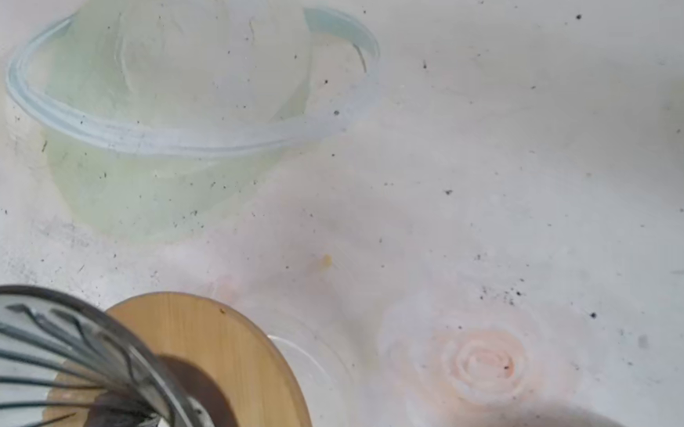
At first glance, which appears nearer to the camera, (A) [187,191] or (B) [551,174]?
(B) [551,174]

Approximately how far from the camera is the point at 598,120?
28.2 cm

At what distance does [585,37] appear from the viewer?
0.954 feet

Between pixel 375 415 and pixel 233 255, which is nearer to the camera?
pixel 375 415

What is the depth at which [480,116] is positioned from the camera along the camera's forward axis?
29.2 cm

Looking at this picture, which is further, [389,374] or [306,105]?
[306,105]

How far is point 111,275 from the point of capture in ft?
1.018

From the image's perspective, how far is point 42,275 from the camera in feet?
1.046

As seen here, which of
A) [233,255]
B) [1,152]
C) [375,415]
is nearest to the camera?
[375,415]

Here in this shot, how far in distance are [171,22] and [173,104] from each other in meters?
0.056

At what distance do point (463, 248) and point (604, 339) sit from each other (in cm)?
6.6

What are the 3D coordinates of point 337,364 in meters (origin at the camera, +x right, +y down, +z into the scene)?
(-0.005, 0.074, 0.279)

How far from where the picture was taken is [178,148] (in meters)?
0.319

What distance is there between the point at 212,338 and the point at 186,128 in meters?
0.187

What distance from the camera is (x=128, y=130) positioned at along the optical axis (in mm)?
328

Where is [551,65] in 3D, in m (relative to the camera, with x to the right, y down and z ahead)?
(0.098, -0.068, 0.291)

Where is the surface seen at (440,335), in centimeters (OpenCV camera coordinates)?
(4.4, 5.6, 27.4)

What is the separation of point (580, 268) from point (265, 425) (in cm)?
17.4

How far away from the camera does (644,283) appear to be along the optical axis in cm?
26.6

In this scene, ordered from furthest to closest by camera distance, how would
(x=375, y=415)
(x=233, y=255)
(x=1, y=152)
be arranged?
(x=1, y=152) → (x=233, y=255) → (x=375, y=415)

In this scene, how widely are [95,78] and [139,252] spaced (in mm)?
125

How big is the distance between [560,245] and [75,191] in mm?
283

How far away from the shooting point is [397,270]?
0.283m
